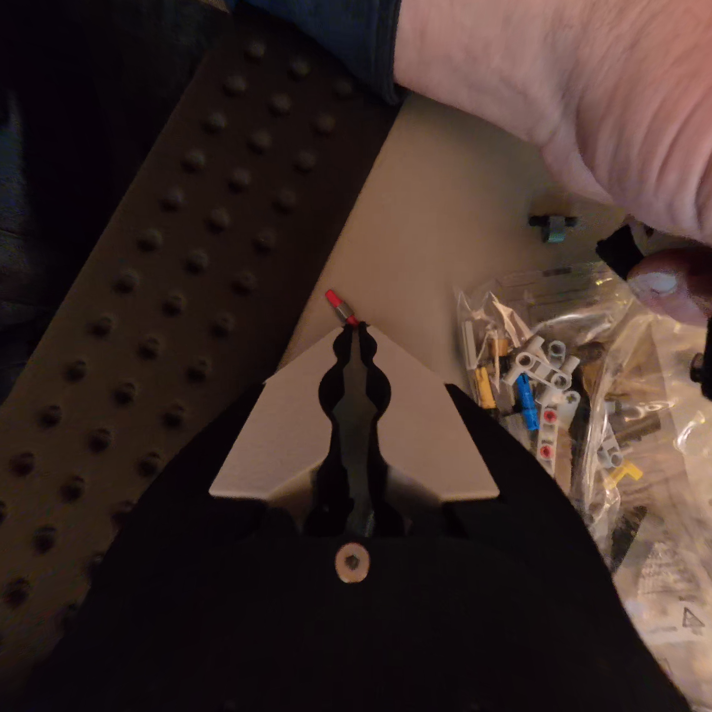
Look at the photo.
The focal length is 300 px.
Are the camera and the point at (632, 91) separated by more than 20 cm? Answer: No.
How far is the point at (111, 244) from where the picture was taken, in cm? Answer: 13.7 cm.
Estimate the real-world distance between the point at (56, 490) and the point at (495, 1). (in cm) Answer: 24.1 cm.
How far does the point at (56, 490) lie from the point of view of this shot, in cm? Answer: 12.4 cm.
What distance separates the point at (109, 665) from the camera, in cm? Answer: 3.9 cm.
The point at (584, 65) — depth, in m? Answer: 0.083 m.
